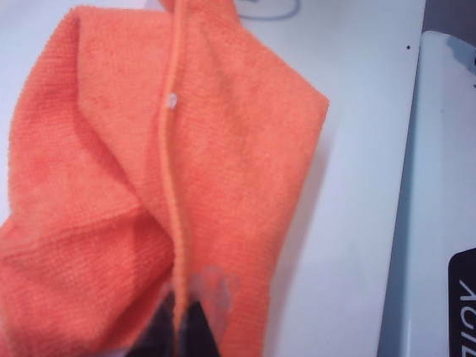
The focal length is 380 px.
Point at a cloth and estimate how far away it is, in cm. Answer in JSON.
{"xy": [164, 133], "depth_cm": 13.7}
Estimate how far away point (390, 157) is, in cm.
25.4
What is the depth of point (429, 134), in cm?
29.1
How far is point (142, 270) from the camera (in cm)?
14.2
